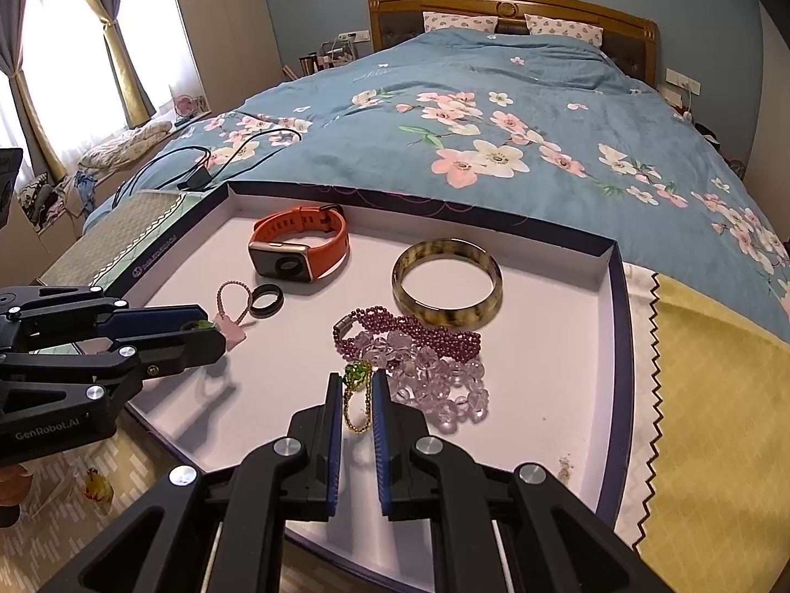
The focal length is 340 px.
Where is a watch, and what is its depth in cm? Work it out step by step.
Location: (277, 260)
Endpoints: (248, 248), (348, 241)
Span in the image = sqrt((348 - 248)**2 + (248 - 241)**2) = 100 px
Actual span ~ 6.2 cm
Distance = focal length * actual span / span in the image = 340 * 6.2 / 100 = 21.1 cm
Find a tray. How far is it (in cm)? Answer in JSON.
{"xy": [557, 345], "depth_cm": 14.6}
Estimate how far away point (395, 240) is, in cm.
21.6
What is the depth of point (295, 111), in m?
0.884
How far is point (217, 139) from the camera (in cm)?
79.7
